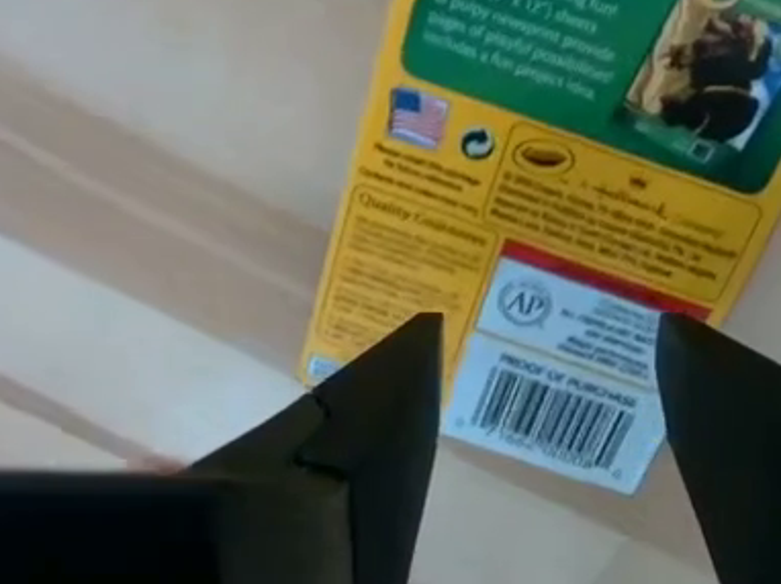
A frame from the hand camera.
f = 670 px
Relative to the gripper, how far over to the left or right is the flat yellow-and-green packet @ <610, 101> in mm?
9 right

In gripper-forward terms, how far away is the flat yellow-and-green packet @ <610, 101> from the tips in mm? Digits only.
10

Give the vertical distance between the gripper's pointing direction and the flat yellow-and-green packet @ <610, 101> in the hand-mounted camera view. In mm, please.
37 up

